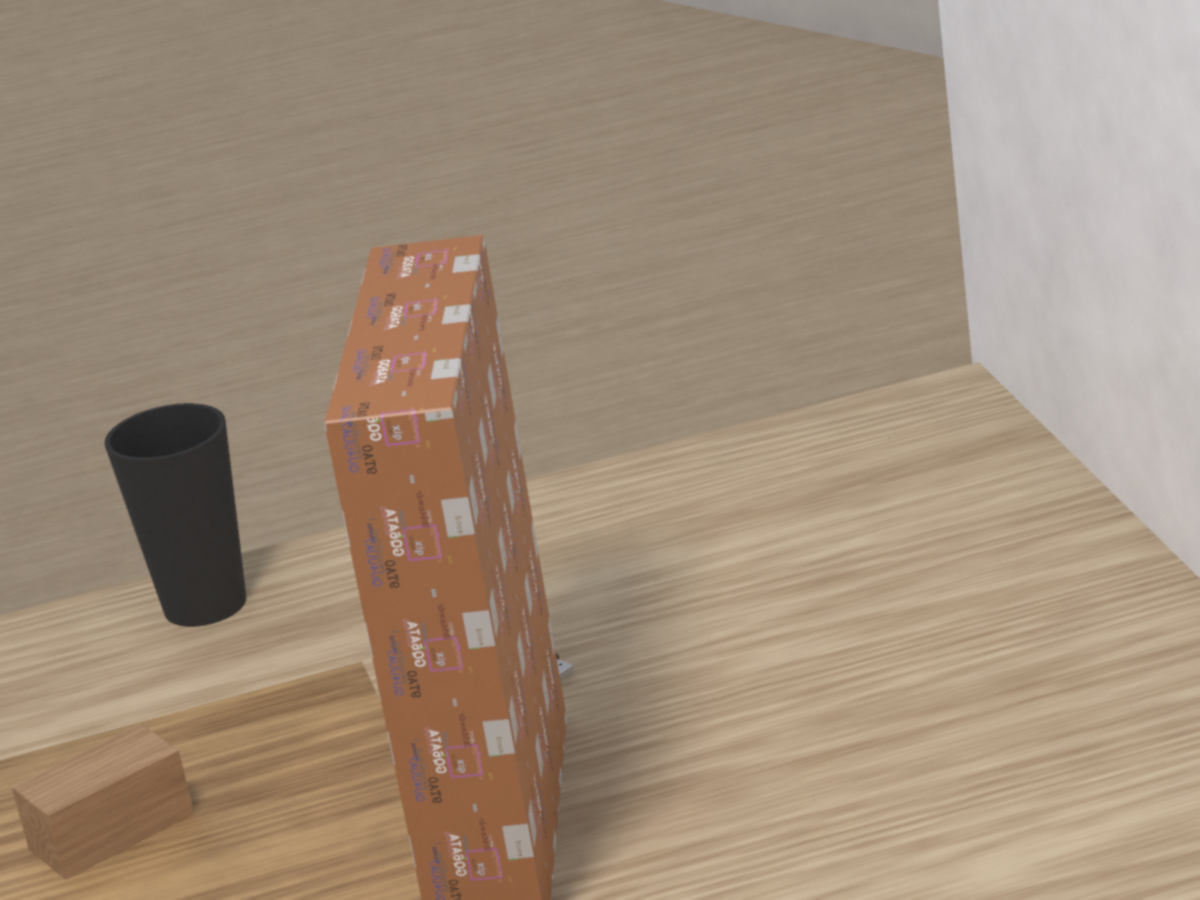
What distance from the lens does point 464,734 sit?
1.320 metres

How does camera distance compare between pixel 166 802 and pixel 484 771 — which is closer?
pixel 484 771

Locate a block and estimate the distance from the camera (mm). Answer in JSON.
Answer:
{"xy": [103, 800], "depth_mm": 1462}

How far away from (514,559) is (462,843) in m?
0.136

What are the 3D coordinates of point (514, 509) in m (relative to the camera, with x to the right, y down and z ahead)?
(-0.040, 0.028, 1.412)

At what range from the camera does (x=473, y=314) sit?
1.343m

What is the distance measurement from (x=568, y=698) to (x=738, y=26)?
331.8 cm

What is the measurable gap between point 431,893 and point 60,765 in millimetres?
231

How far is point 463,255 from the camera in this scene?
1.389 m

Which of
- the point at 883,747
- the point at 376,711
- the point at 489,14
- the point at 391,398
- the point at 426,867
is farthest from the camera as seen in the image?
the point at 489,14

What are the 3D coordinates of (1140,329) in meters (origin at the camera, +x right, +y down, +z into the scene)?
(0.281, -0.063, 1.559)

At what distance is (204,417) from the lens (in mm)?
1665

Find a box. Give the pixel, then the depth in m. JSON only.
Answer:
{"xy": [450, 572], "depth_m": 1.282}

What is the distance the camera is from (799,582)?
1620 mm

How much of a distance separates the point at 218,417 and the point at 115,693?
16.1 centimetres

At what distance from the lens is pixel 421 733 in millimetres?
1320

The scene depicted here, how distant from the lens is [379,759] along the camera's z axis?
1520 millimetres

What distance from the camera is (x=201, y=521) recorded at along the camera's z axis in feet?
5.374

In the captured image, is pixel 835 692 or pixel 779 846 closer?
pixel 779 846
